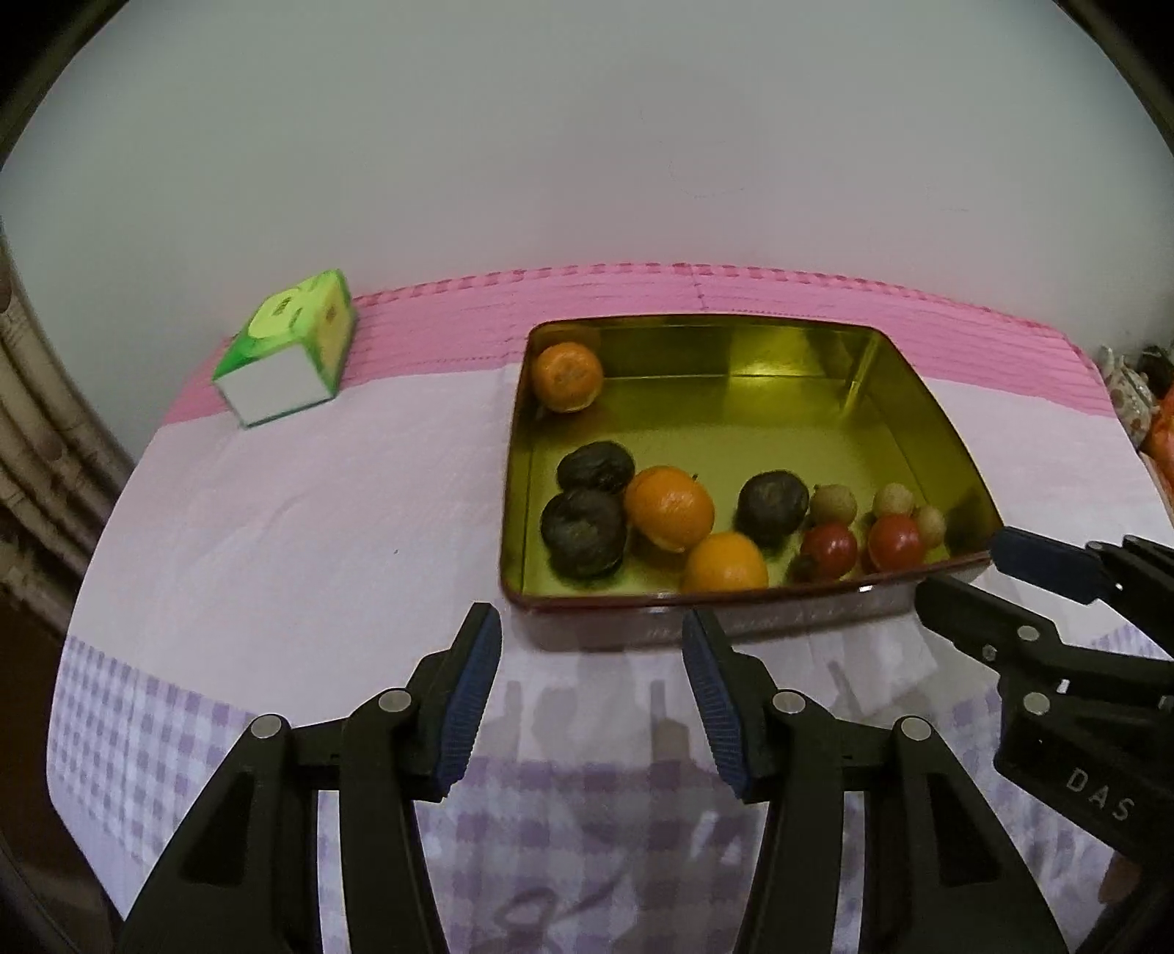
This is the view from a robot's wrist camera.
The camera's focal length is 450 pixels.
Suppose an object were set at the exact midpoint of the dark wrinkled fruit @ 585,531 and the red fruit @ 894,541. Would it show up left of the dark wrinkled fruit @ 585,531 in the image?

No.

Suppose the picture is reflected across a vertical line. Would the red fruit @ 894,541 then sit to the left or right of the dark wrinkled fruit @ 585,531?

Left.

